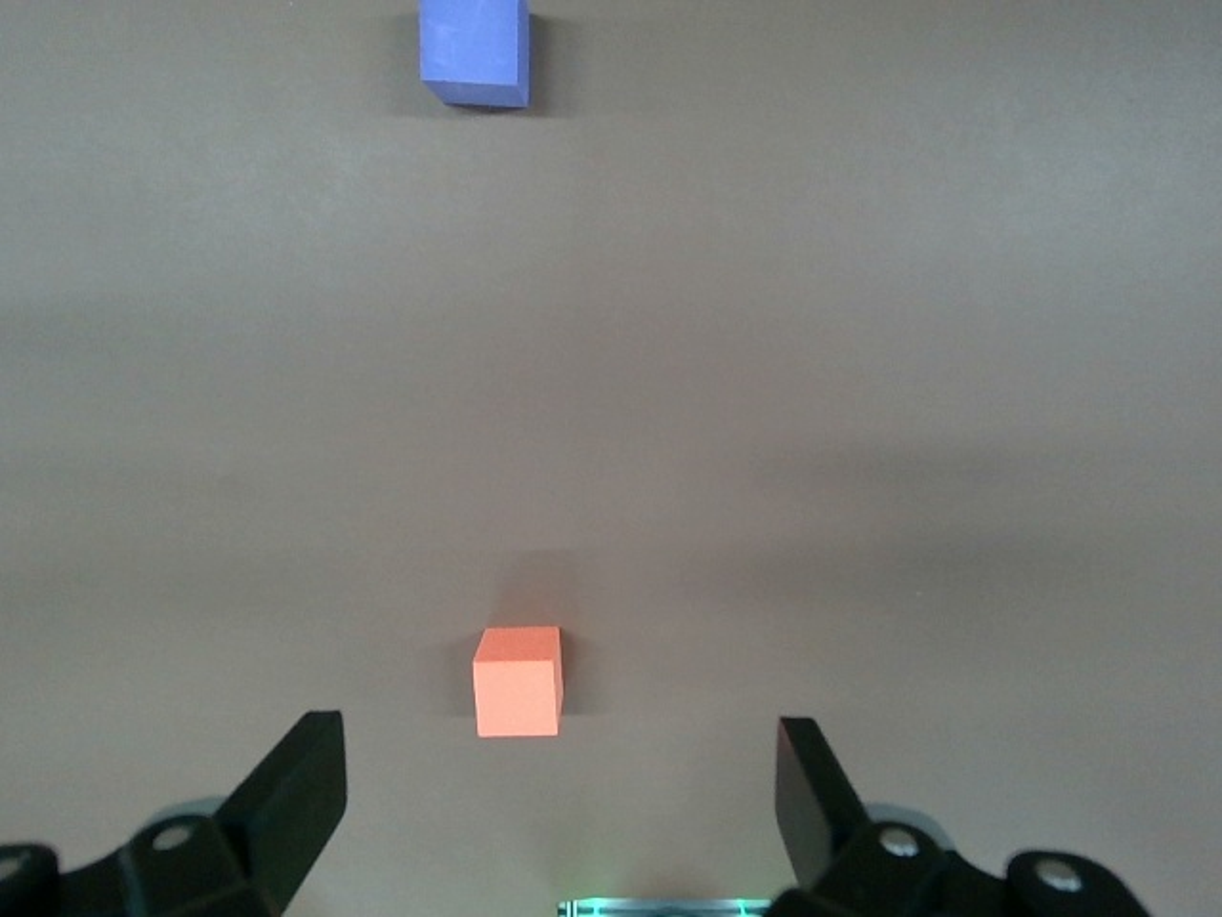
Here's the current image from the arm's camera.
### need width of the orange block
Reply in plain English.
That'd be about 67mm.

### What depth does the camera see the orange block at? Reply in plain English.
The depth is 549mm.

